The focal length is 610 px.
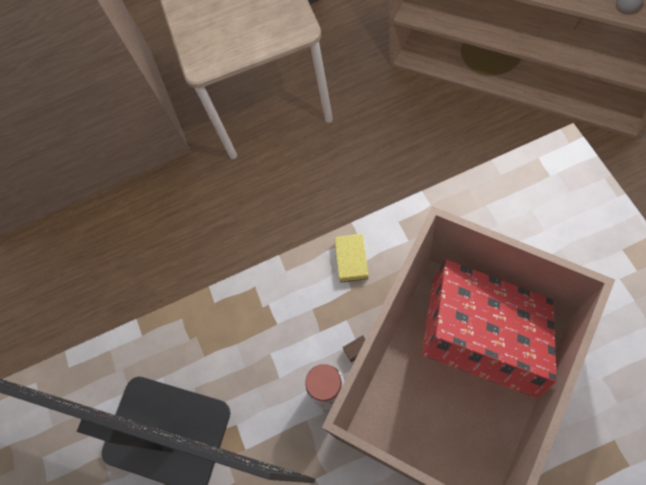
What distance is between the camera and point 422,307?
1178 mm

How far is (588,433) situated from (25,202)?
191.1 cm

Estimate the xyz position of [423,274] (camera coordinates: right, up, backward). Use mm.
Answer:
(198, -63, -1202)

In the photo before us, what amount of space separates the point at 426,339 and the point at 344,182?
122.4 cm

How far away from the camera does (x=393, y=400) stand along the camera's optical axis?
1118mm

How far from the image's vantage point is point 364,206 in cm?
210.6

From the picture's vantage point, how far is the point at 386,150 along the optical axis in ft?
7.147

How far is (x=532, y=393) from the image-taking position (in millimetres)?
981

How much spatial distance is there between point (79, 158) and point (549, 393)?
66.17 inches

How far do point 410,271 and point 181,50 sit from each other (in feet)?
4.001

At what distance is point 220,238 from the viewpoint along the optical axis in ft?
6.971

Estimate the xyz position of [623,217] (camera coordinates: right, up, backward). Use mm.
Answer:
(587, 48, -1202)

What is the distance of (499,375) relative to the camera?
969mm

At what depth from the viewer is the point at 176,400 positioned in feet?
3.796

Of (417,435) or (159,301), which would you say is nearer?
(417,435)

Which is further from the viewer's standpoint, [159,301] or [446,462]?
[159,301]

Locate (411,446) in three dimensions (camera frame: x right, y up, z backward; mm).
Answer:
(158, -362, -1085)

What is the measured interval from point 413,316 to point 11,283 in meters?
1.627

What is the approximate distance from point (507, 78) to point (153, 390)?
1.691 m

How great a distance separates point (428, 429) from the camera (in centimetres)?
109.3
